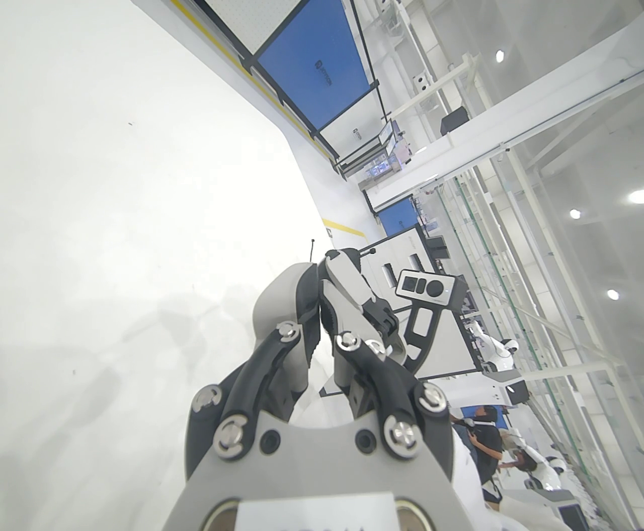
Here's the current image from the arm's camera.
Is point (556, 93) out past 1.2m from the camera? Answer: Yes.
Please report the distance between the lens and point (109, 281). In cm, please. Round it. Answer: 16cm.
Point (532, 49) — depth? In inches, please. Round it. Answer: 108in.
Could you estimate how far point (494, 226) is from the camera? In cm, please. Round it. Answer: 416cm.
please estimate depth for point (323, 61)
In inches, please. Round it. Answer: 77in.
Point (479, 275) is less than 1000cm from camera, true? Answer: Yes.
